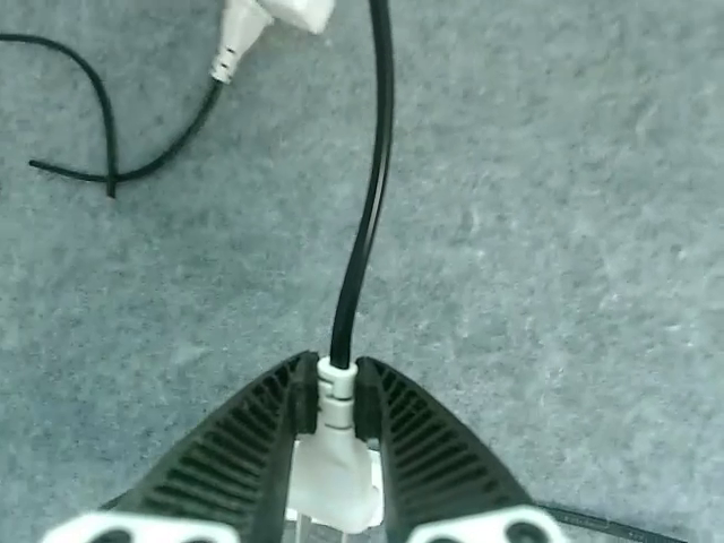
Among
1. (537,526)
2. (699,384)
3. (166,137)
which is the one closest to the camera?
(537,526)

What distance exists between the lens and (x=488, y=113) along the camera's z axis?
22.5cm

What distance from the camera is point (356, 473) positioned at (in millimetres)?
132

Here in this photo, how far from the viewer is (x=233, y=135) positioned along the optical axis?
0.807 ft

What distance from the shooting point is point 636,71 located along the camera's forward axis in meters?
0.214

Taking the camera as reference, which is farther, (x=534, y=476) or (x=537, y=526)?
(x=534, y=476)

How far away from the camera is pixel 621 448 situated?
214 mm

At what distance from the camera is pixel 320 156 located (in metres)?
0.238

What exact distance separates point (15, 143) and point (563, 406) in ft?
0.992

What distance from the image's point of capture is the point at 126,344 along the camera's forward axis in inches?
10.09

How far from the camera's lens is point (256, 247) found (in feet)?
0.799

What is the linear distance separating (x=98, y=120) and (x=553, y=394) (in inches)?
10.06

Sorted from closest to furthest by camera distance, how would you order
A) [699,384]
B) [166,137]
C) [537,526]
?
[537,526] < [699,384] < [166,137]

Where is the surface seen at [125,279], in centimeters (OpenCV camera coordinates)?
(-12.5, 0.4, 25.7)

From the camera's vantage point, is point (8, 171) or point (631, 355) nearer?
point (631, 355)

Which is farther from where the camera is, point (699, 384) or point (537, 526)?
point (699, 384)

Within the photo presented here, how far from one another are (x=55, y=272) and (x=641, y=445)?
0.289m

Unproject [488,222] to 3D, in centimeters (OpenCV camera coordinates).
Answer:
(5.0, -2.2, 22.4)

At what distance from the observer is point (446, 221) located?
227 mm

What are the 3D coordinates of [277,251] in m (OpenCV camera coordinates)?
(-0.046, -0.010, 0.242)

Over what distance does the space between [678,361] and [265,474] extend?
0.189m

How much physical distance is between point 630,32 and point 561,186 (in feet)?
0.229

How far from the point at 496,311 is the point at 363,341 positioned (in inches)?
2.40
